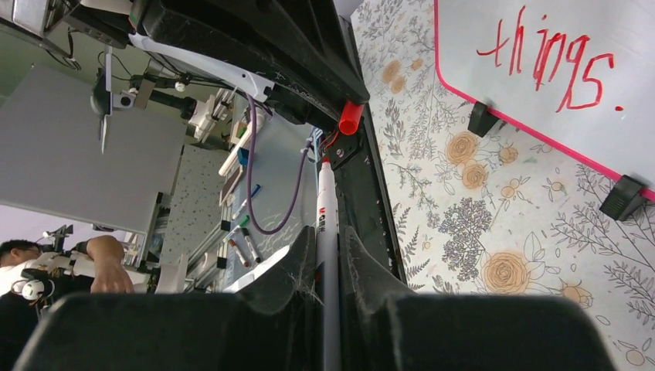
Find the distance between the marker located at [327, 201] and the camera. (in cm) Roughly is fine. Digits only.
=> 16
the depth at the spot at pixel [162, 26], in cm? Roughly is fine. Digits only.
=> 16
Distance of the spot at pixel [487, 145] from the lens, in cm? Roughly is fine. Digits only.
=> 35
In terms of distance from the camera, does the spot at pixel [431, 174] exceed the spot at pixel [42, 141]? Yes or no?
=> no
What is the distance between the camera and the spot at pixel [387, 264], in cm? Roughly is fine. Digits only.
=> 41
